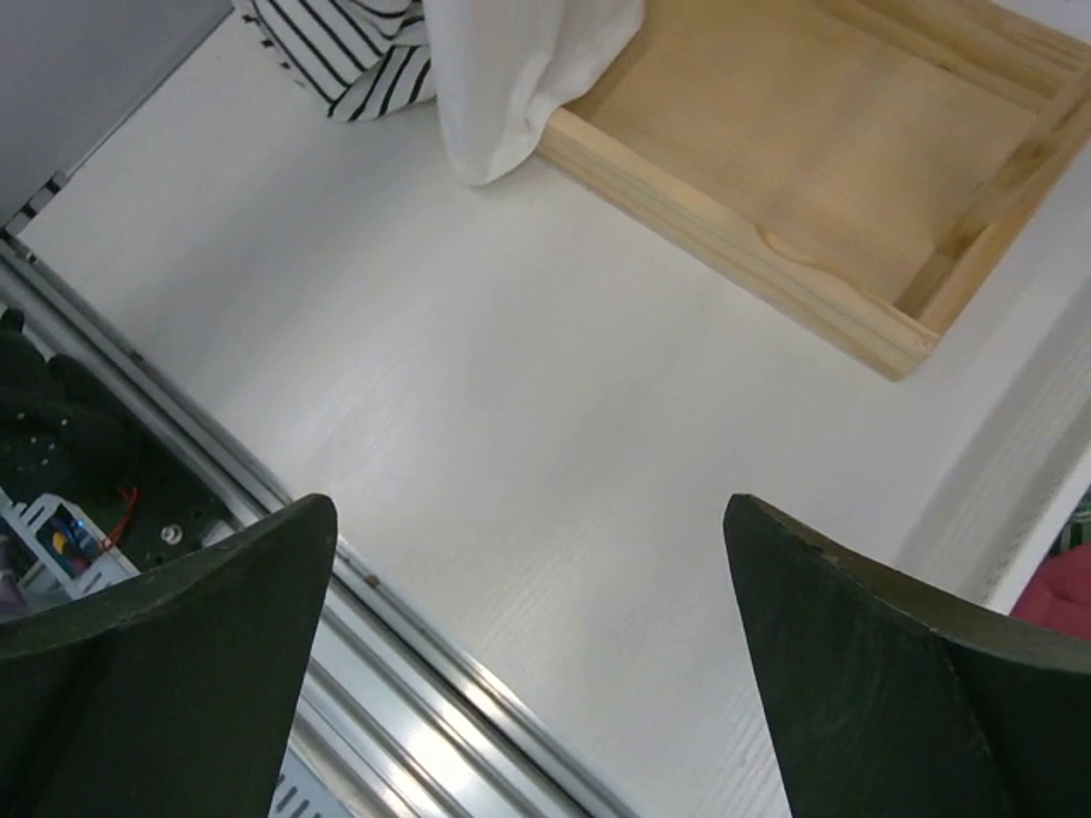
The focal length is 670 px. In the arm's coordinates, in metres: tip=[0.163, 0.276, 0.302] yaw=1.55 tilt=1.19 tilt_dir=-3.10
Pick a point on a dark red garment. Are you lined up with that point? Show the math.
Dark red garment: pixel (1054, 604)
Going straight down, the gripper lands at: (602, 587)
Error right in the image: about 0.236 m
Error up in the image: about -0.013 m
Image right, in the arm's axes = (cos(yaw), sin(yaw)) = (cos(1.55), sin(1.55)) = (0.021, 1.000)
Image up, in the arm's axes = (-sin(yaw), cos(yaw)) = (-1.000, 0.021)
Move = error right * image right + error up * image up = 0.236 * (0.021, 1.000) + (-0.013) * (-1.000, 0.021) = (0.018, 0.236) m
Target = tip + move = (0.163, 0.276) + (0.018, 0.236) = (0.181, 0.512) m
Length of the move = sqrt(0.018^2 + 0.236^2) = 0.237 m
Lined up (within 0.02 m)? 0.237 >= 0.02, so no
